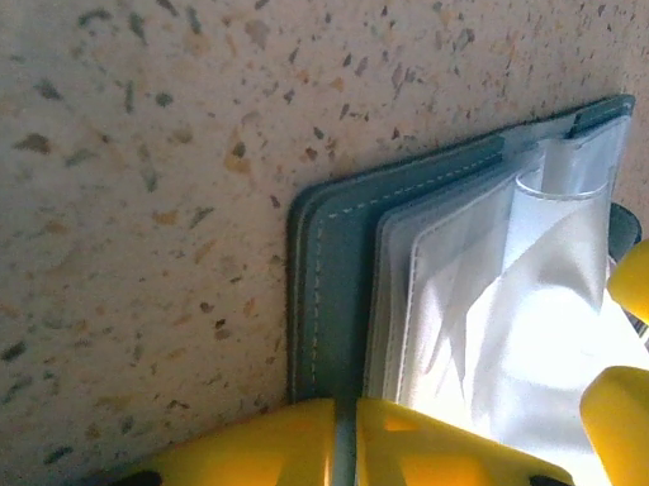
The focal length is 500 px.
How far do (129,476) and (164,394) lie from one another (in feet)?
0.035

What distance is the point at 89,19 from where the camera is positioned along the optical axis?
0.149 feet

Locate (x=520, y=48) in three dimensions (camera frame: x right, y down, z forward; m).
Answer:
(0.043, -0.043, 0.107)

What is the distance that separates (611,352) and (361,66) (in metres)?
0.124

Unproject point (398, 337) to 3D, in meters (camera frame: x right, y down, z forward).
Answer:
(0.013, 0.017, 0.087)

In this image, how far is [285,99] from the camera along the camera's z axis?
2.56 inches

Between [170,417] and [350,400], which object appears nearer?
[170,417]

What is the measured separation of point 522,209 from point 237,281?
0.238 feet

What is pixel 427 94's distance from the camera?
0.087 m

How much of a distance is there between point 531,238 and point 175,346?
0.287 feet

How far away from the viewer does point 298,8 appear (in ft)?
0.202

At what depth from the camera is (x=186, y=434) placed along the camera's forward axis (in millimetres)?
73

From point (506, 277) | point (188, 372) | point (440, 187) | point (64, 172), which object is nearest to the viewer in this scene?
point (64, 172)

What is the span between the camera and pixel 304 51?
65 millimetres

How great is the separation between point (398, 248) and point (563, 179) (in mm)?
81

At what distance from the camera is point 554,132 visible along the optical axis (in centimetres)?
12.9

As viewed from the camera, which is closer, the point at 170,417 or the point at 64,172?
the point at 64,172

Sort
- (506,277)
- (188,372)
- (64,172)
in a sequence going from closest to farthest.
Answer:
(64,172)
(188,372)
(506,277)

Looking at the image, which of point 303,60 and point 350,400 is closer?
point 303,60

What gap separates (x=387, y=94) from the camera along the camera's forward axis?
0.080 metres

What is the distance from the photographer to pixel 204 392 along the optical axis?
0.239ft

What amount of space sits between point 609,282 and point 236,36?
0.309 feet

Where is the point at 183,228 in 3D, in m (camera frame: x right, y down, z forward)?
(-0.017, -0.002, 0.061)
